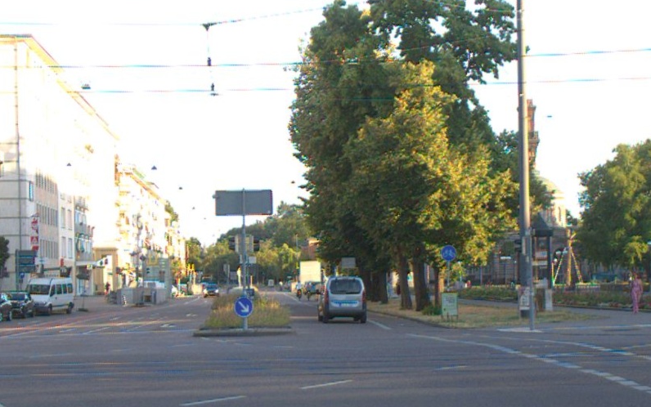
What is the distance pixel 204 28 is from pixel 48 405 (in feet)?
22.6

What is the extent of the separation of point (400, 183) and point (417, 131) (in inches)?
101

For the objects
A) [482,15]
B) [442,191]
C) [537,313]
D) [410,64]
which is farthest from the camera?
[410,64]

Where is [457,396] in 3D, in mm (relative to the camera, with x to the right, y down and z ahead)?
(1805, 2529, 18055)

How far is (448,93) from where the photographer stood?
66634 millimetres

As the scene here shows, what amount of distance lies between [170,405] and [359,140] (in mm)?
47783

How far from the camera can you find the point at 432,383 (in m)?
19.8

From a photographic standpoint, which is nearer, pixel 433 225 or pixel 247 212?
pixel 247 212

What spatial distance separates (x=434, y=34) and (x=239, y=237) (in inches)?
1012

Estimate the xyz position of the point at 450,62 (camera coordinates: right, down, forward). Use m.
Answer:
(6.00, -6.47, 64.57)

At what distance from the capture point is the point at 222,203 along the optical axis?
151ft

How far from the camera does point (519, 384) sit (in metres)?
19.6

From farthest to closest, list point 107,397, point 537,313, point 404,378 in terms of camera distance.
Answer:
point 537,313 > point 404,378 > point 107,397

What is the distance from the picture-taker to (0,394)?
18714 mm

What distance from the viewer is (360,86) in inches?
2978

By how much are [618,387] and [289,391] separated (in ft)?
15.6

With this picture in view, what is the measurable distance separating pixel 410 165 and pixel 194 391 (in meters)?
40.6

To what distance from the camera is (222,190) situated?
4607 cm

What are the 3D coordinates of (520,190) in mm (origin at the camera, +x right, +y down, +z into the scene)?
(7768, -462, 53010)

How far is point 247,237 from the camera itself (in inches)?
1823

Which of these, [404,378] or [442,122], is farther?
[442,122]

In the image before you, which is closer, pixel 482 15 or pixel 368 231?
pixel 482 15

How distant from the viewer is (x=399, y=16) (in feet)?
224
